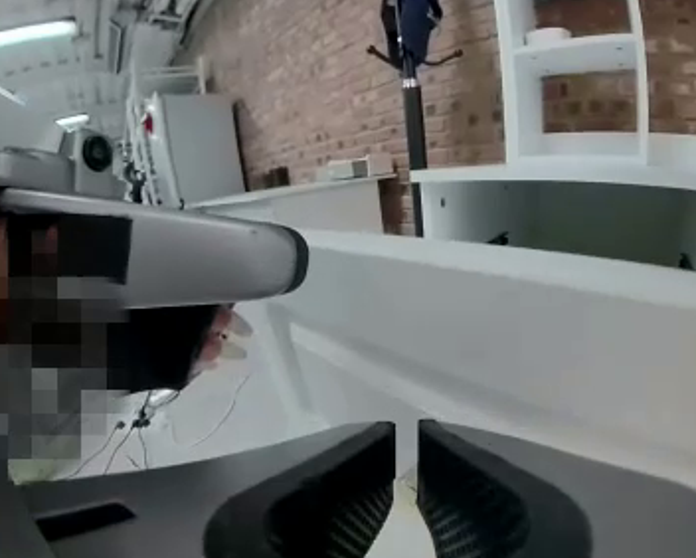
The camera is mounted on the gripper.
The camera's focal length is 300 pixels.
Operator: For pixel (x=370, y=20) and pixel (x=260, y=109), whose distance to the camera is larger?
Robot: pixel (x=260, y=109)
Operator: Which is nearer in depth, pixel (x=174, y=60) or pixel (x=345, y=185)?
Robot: pixel (x=345, y=185)
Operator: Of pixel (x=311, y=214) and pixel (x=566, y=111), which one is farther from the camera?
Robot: pixel (x=311, y=214)
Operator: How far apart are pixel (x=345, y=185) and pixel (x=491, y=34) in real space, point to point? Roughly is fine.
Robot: 73 cm
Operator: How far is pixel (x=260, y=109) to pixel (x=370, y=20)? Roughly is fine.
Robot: 114 cm
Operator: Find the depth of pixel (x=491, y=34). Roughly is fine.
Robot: 74 cm
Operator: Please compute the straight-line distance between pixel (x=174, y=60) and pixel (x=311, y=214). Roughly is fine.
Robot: 399 cm
